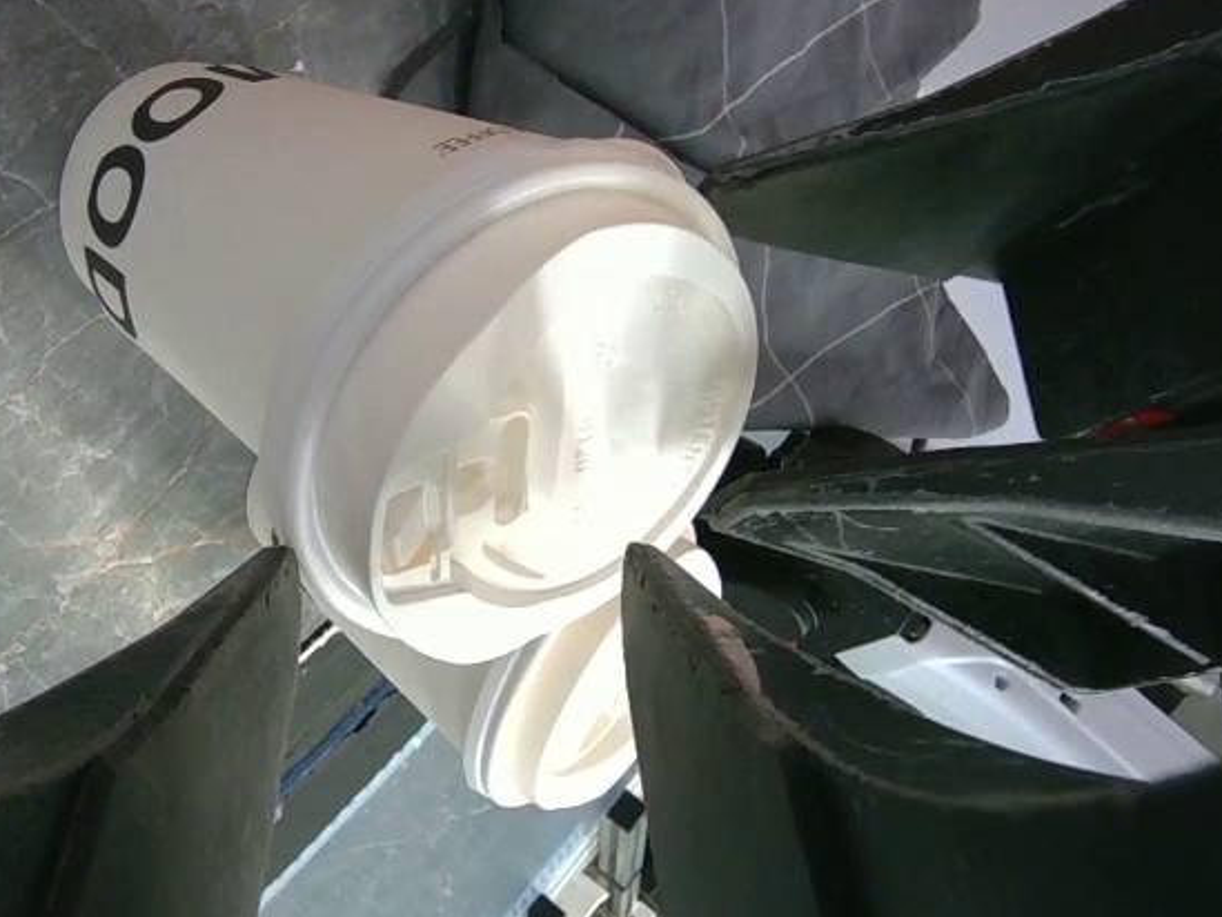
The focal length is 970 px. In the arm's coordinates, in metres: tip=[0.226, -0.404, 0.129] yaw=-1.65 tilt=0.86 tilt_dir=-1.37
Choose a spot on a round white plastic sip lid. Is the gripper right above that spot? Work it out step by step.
Round white plastic sip lid: at (548, 737)
Spot straight below the gripper: (57, 305)
Error right in the image ≈ 0.034 m
Error up in the image ≈ -0.086 m
Image right, in the arm's axes = (cos(yaw), sin(yaw)) = (cos(-1.65), sin(-1.65)) = (-0.079, -0.997)
Image up, in the arm's axes = (-sin(yaw), cos(yaw)) = (0.997, -0.079)
Move = error right · image right + error up · image up = 0.034 · (-0.079, -0.997) + (-0.086) · (0.997, -0.079) = (-0.088, -0.027) m
Goal = tip + move = (0.226, -0.404) + (-0.088, -0.027) = (0.138, -0.431) m
Distance to move = √((-0.088)² + (-0.027)²) = 0.092 m
Lined up (within 0.02 m)? 0.092 ≥ 0.02, so no
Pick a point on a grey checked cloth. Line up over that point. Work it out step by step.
Grey checked cloth: at (713, 27)
Spot straight below the gripper: (57, 305)
Error right in the image ≈ 0.184 m
Error up in the image ≈ 0.030 m
Image right, in the arm's axes = (cos(yaw), sin(yaw)) = (cos(-1.65), sin(-1.65)) = (-0.079, -0.997)
Image up, in the arm's axes = (-sin(yaw), cos(yaw)) = (0.997, -0.079)
Move = error right · image right + error up · image up = 0.184 · (-0.079, -0.997) + 0.030 · (0.997, -0.079) = (0.015, -0.186) m
Goal = tip + move = (0.226, -0.404) + (0.015, -0.186) = (0.241, -0.590) m
Distance to move = √(0.015² + (-0.186)²) = 0.187 m
Already lined up (within 0.02 m)? 0.187 ≥ 0.02, so no
